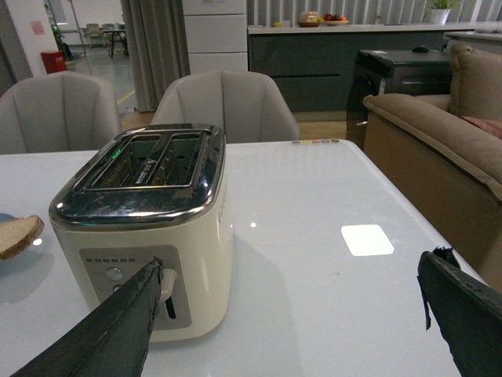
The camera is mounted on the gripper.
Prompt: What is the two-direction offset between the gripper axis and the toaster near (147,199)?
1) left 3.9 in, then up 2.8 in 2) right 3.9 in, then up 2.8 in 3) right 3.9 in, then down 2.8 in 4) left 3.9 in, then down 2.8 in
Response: 4

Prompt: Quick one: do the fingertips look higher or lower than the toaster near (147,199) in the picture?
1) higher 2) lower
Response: 2

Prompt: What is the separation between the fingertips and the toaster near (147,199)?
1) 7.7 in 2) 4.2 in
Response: 1

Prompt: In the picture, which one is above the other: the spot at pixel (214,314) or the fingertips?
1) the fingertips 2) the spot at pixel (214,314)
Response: 1

